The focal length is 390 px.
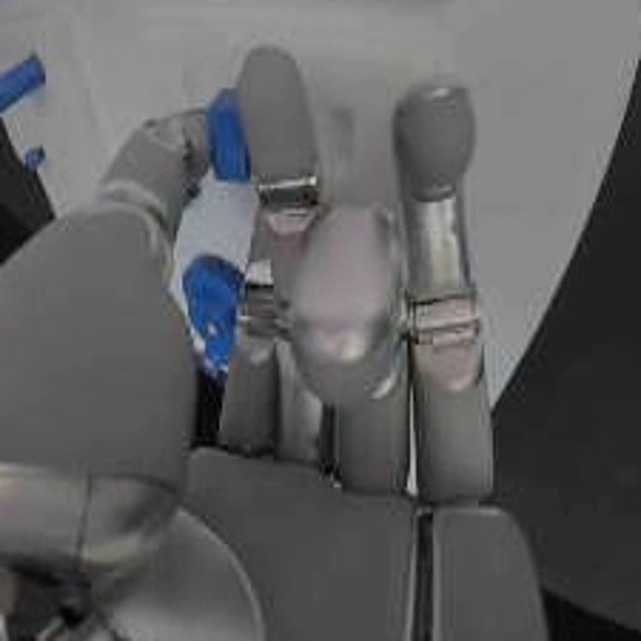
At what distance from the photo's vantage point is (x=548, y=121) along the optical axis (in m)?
0.094

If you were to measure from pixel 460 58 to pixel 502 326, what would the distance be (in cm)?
7.9

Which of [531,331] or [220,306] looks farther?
[220,306]

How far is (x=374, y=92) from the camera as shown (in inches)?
3.96

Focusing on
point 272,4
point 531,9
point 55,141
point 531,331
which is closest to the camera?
point 531,9

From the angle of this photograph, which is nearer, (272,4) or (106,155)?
(272,4)

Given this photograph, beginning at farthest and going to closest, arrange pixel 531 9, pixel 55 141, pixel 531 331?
pixel 55 141
pixel 531 331
pixel 531 9

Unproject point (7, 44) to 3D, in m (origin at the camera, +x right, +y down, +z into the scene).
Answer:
(-0.186, -0.132, 0.152)

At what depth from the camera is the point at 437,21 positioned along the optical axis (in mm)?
90

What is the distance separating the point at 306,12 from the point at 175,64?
0.186ft

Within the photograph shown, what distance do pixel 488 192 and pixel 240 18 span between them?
9.1cm

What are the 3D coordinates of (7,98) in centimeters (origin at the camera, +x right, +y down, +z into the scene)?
(-15.6, -8.8, 13.5)

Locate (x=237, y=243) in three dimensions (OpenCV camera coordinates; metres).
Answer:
(-0.040, -0.030, 0.182)

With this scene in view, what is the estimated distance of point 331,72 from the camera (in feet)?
0.333

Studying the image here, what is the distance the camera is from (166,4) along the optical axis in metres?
0.114

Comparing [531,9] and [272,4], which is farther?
[272,4]

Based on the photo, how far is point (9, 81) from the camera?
0.135 metres

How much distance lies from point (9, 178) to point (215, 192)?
379 millimetres

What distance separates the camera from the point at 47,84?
0.157 m

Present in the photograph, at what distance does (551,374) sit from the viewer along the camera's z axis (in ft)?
0.481

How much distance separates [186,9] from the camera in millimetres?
113

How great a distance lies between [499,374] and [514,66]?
9.9 cm
